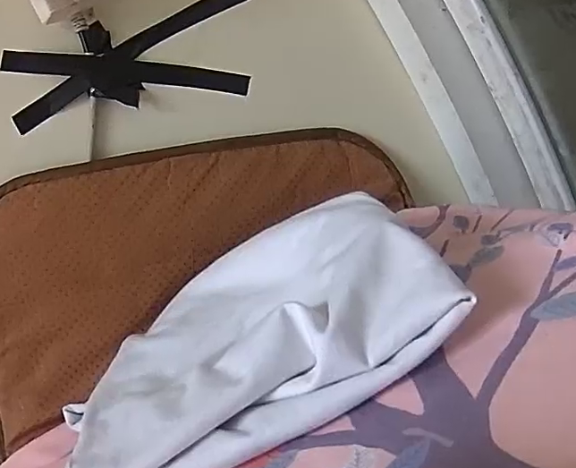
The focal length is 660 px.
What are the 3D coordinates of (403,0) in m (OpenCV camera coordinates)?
(0.112, -0.225, 0.609)

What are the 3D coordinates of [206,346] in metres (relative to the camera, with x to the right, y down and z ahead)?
(-0.049, 0.067, 0.394)

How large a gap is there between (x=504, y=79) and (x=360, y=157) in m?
0.159

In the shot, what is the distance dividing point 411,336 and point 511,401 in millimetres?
69

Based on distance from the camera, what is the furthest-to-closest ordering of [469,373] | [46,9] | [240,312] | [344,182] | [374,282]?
[344,182] → [46,9] → [240,312] → [374,282] → [469,373]

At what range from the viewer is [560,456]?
202 millimetres

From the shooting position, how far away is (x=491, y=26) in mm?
585

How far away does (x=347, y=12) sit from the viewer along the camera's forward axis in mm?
639

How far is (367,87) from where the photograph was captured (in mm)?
643

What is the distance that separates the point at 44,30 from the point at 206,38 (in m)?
0.144

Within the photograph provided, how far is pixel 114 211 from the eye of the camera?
0.541 m

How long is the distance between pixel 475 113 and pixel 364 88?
109 mm

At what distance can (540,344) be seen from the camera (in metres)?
0.281

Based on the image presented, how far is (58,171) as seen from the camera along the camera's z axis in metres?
0.534

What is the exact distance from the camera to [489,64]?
608 mm

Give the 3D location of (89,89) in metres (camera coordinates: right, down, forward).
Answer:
(-0.165, -0.128, 0.551)

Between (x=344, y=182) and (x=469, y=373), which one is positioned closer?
(x=469, y=373)

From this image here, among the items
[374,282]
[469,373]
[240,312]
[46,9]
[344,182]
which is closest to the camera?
[469,373]

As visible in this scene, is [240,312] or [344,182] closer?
[240,312]

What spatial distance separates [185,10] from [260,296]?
1.009 feet

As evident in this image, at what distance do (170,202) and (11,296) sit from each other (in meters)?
0.153

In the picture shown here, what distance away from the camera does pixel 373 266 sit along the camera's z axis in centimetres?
33.5

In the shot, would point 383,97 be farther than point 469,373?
Yes
